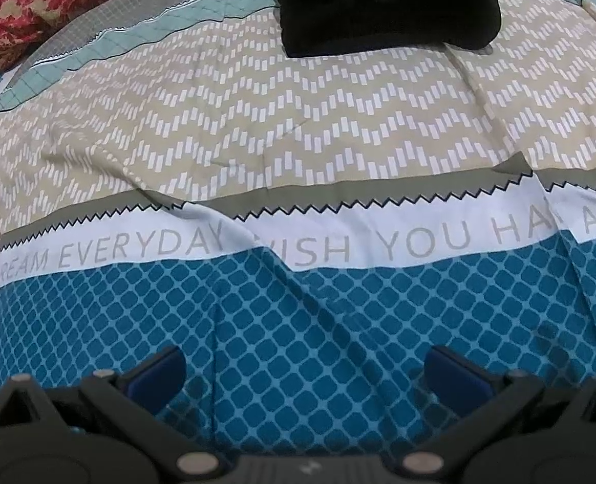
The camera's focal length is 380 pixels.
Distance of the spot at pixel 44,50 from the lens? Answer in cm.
50.4 cm

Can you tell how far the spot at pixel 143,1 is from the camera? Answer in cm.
49.0 cm

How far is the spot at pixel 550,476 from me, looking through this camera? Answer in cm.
4.5 cm

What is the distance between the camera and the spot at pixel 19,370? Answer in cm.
21.4 cm

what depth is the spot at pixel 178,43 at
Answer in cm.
37.6 cm

